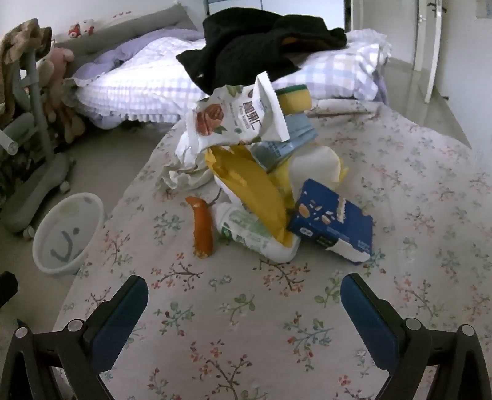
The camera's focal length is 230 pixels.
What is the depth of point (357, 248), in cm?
20.6
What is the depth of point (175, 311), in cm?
20.9
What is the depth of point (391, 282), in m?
0.205
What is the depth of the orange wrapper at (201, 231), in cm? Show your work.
Physical span ~ 6.7 cm
Edges: (196, 197), (206, 257)
Apparent span = sqrt((206 - 196)**2 + (257 - 197)**2) = 61 px
Depth = focal length * physical span / apparent span = 230 * 6.7 / 61 = 25.3 cm
